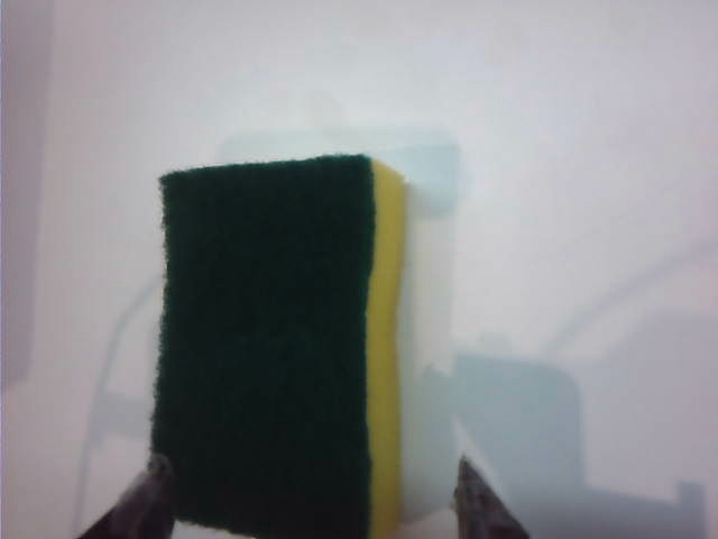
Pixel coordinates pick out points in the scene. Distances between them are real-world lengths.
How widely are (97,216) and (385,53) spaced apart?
137 mm

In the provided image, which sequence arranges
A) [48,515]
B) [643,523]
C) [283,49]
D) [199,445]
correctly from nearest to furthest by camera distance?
1. [643,523]
2. [199,445]
3. [283,49]
4. [48,515]

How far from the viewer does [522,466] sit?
0.473ft

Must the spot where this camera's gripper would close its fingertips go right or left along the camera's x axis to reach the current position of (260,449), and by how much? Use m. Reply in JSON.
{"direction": "left", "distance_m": 0.021}

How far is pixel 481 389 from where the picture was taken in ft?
0.492

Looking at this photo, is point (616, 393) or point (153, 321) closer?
point (616, 393)

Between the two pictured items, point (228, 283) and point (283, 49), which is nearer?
point (228, 283)

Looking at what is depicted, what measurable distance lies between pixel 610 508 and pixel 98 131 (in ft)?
0.761

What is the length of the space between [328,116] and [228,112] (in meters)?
0.043

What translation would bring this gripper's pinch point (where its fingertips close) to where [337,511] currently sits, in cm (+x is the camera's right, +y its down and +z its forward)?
(0.1, 2.7, 3.9)

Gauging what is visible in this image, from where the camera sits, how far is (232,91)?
0.633 feet

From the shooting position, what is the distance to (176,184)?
6.38 inches

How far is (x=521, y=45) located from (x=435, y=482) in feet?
0.435

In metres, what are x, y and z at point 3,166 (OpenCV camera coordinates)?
(-0.171, -0.048, 0.242)

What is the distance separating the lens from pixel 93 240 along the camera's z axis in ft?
0.708

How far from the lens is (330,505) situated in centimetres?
13.6

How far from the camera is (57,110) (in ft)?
0.754

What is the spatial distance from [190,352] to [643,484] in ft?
0.432

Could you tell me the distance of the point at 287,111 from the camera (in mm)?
183

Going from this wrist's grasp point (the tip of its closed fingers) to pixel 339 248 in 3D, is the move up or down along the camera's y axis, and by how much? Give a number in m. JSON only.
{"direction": "up", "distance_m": 0.042}

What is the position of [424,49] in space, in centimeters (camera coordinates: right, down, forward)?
(1.9, -7.0, 16.4)

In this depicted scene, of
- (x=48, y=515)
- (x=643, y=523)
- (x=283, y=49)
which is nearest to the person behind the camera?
(x=643, y=523)

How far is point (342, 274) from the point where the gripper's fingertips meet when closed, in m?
0.056

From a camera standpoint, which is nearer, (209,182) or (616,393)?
(616,393)

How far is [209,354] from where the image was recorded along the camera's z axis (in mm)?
155

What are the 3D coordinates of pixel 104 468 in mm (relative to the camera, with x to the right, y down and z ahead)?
(-104, 80, 205)

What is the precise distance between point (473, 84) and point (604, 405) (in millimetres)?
100
